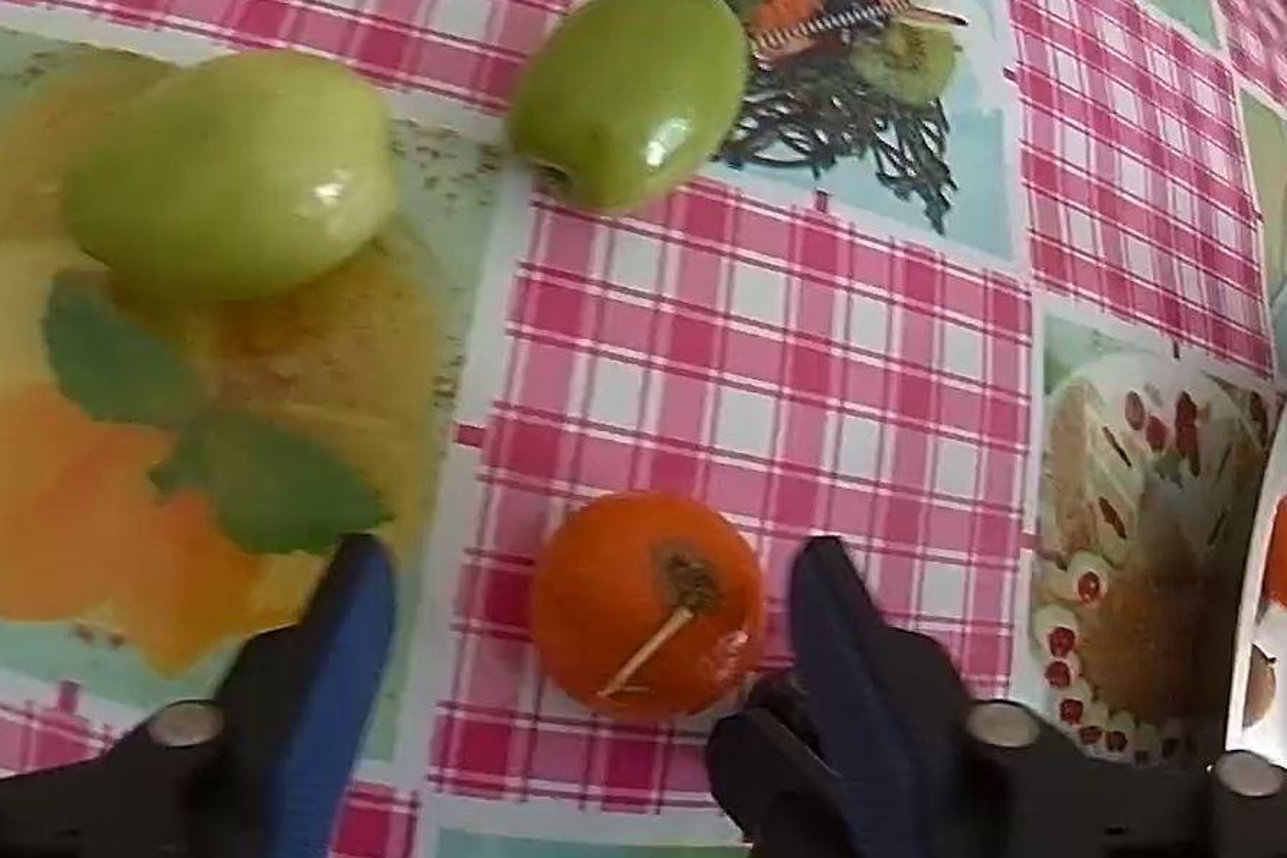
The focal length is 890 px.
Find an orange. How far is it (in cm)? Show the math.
Pixel: (631, 571)
Endpoints: (531, 605), (761, 605)
Size in the image = 761 - 531 = 230 px
Physical size ≈ 3.5 cm
Distance = focal length * physical size / size in the image = 890 * 3.5 / 230 = 13.5 cm
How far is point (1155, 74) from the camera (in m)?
0.244
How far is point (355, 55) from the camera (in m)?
0.165
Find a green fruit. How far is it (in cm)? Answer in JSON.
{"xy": [247, 175], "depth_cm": 11.9}
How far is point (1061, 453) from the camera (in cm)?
18.9
